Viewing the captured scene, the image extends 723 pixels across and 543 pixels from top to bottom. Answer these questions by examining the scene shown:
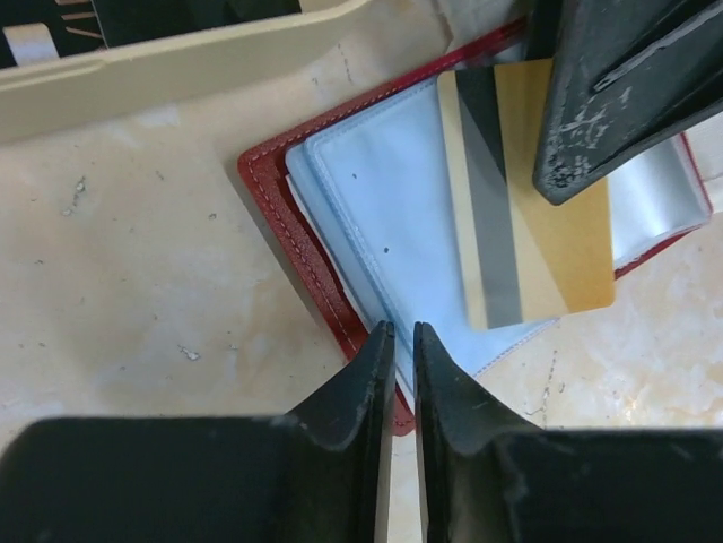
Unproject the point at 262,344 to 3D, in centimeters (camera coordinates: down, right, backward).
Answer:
(2.2, -3.0, -15.1)

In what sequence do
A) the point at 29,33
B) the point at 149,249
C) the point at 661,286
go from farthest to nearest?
the point at 661,286
the point at 149,249
the point at 29,33

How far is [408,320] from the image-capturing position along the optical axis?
0.154 metres

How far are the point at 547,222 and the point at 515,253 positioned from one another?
15 mm

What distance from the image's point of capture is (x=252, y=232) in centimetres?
14.9

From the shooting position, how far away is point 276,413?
6.04 inches

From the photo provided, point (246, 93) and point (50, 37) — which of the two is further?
point (246, 93)

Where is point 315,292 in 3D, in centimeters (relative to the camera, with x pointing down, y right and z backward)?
(0.6, -1.4, -15.1)

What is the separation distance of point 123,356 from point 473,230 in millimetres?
110

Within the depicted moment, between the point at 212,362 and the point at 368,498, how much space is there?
7.8 centimetres

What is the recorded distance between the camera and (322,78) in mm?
154

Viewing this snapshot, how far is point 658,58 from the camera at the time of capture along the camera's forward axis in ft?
0.379

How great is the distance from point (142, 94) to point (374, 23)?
78 millimetres

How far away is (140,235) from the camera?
0.459 feet

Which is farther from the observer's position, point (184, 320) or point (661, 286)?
point (661, 286)

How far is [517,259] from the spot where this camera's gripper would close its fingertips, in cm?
4.7

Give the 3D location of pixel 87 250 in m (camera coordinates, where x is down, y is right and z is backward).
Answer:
(-0.006, -0.073, -0.136)

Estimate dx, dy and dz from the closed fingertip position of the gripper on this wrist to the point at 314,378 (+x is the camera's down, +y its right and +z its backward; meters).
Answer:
(0.015, -0.028, -0.008)

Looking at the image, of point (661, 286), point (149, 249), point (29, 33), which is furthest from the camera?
point (661, 286)

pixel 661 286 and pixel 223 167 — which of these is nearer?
pixel 223 167

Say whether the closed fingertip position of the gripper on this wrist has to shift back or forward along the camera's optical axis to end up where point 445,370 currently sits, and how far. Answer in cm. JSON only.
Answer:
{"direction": "back", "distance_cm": 4.6}

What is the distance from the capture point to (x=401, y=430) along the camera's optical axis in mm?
164

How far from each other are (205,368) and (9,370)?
0.154 ft

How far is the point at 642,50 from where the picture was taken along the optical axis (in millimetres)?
115

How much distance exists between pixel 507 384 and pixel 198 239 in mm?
120

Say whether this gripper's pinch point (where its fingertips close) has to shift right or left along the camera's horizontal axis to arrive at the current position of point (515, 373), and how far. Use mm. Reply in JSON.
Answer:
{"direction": "right", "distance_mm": 46}

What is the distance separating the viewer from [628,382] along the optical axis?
201 mm
